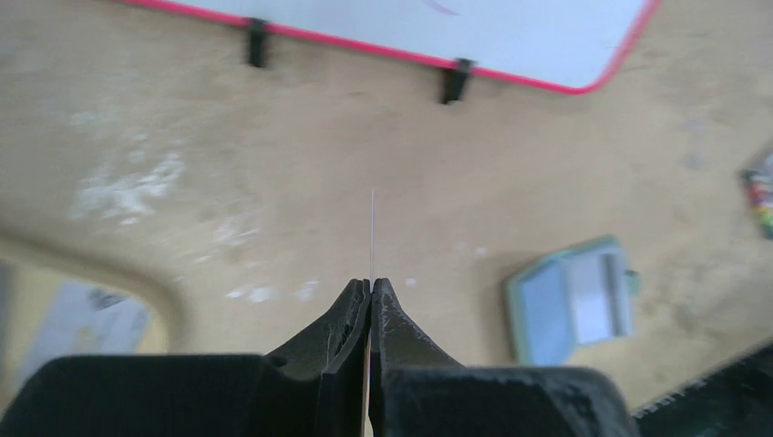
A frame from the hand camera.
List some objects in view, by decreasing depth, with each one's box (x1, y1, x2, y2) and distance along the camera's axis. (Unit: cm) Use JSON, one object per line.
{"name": "black binder clip", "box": [441, 58, 474, 105], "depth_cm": 30.0}
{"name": "whiteboard with red frame", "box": [122, 0, 658, 94], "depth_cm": 29.4}
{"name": "beige tray", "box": [0, 235, 180, 412], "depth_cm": 26.0}
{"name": "black binder clip", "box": [247, 18, 268, 67], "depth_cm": 25.9}

